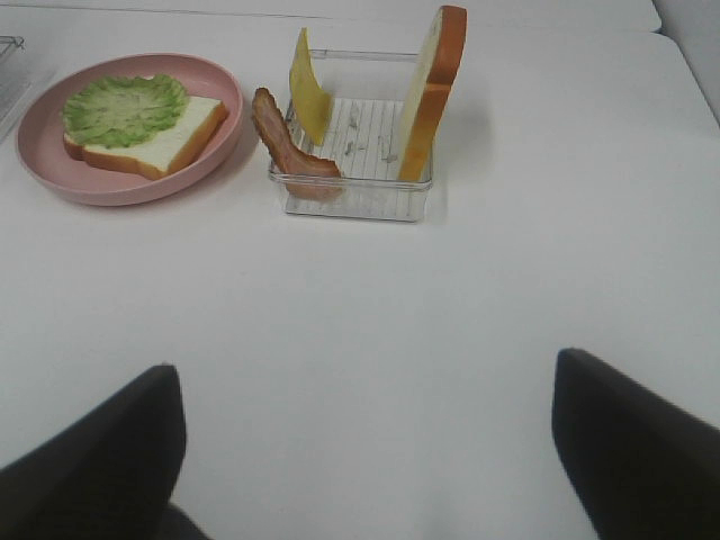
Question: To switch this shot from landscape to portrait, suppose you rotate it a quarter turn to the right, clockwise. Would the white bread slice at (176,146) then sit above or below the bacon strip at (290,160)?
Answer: above

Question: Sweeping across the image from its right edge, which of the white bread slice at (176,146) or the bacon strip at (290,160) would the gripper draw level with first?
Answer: the bacon strip

